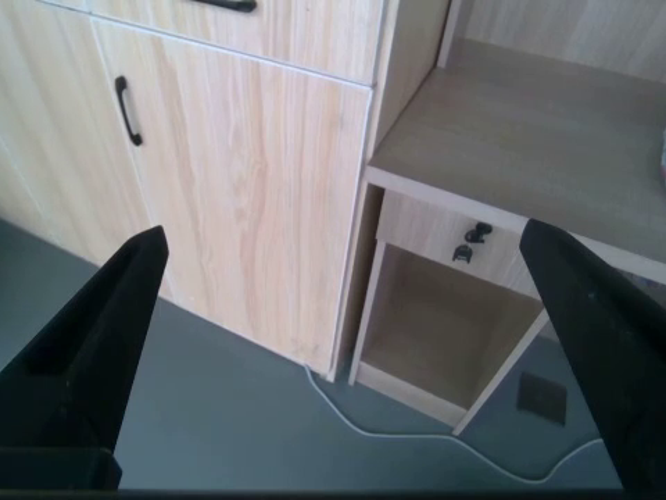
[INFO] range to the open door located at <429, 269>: no open door in view
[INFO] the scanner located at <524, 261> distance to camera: no scanner in view
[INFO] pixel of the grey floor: <203, 403>
